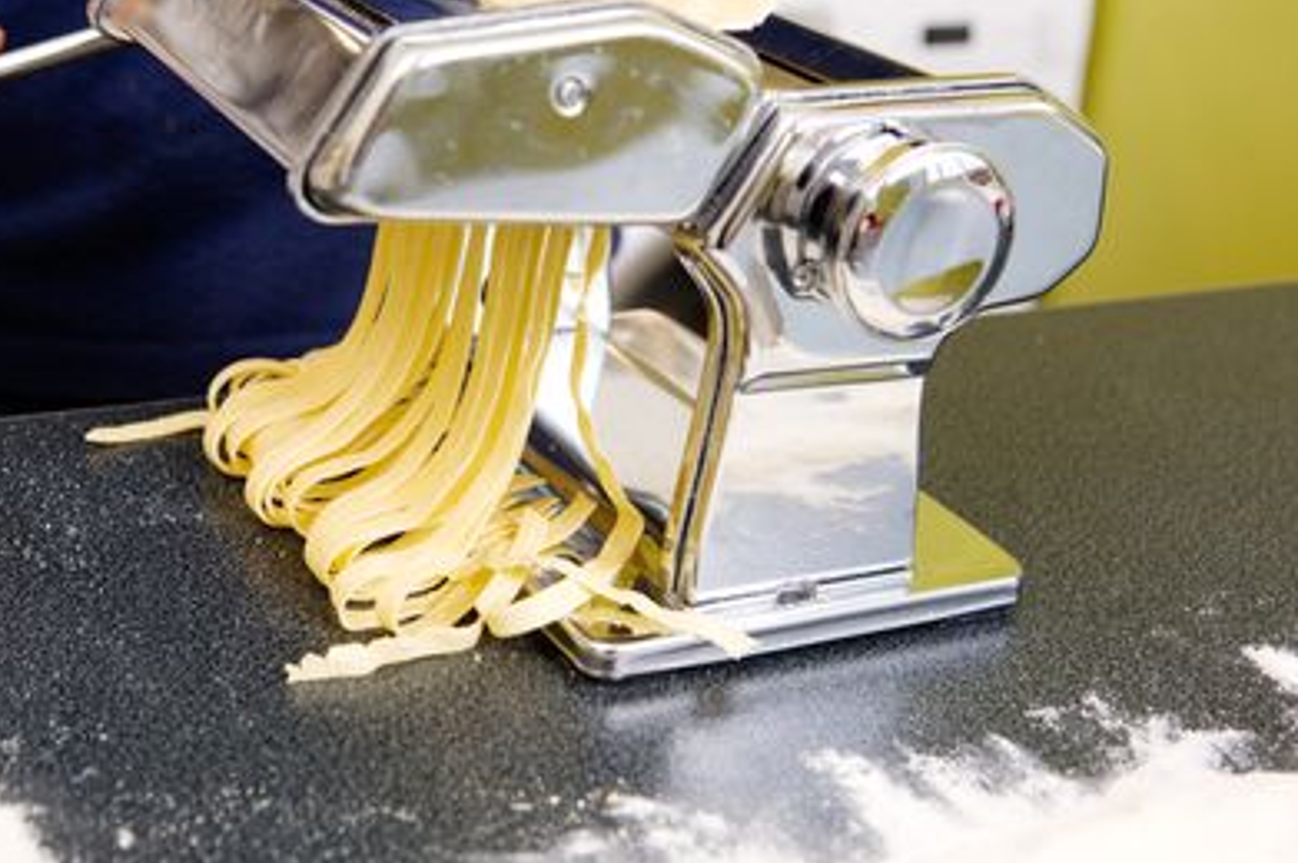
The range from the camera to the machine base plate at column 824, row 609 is 797mm.
